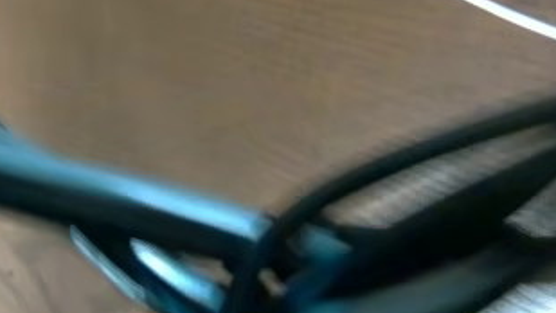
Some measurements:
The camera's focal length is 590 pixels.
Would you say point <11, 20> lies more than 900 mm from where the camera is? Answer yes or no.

No

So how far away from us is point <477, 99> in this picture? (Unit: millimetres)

210 mm

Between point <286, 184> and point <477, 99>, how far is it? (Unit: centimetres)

9.0 cm

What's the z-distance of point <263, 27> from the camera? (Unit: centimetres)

26.8 cm

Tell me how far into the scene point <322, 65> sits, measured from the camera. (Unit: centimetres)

24.9 cm

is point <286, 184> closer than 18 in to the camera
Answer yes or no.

Yes

